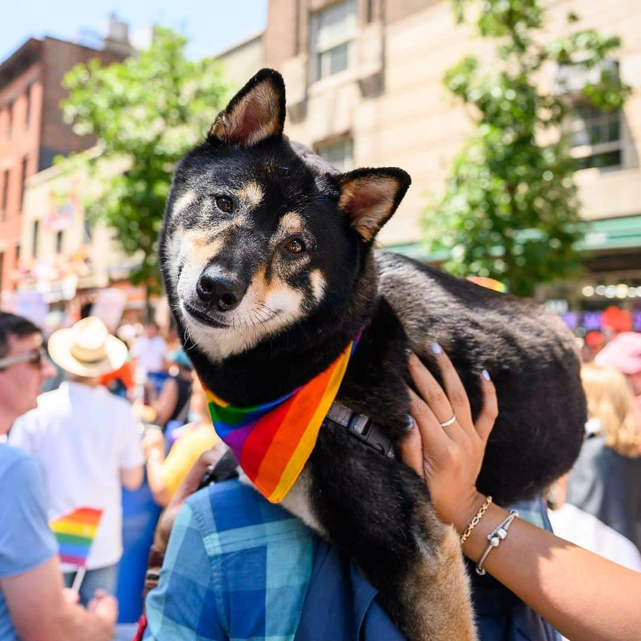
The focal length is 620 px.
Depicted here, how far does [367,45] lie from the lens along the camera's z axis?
50.3 ft

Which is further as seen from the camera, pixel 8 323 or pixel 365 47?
pixel 365 47

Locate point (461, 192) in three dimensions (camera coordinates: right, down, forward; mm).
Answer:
(1994, -1810, 8789)

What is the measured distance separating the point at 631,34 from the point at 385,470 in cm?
1217

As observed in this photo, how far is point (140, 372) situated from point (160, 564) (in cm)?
867

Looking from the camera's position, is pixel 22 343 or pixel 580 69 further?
pixel 580 69

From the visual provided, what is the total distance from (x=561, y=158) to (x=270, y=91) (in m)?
8.11

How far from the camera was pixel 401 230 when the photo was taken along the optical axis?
14969mm

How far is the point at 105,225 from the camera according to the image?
16.0 metres

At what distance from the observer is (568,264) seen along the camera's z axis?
9.05 metres

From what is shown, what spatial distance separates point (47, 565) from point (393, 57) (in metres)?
14.9

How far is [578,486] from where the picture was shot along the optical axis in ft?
13.6

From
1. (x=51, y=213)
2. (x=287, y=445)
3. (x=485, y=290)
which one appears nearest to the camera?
(x=287, y=445)

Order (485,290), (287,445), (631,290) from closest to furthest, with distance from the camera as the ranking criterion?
(287,445)
(485,290)
(631,290)

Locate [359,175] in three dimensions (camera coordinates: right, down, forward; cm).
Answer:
(11, -40, 173)

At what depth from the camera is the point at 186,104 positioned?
51.1 feet

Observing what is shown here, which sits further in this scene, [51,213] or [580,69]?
[51,213]

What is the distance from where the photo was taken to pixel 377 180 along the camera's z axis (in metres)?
1.73

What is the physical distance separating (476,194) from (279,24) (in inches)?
450

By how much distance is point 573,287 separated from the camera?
467 inches

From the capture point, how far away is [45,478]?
4.25 metres

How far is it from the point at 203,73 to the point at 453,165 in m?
9.49

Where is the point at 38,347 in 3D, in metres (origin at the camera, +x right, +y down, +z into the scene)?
(-1.46, 0.14, 3.21)
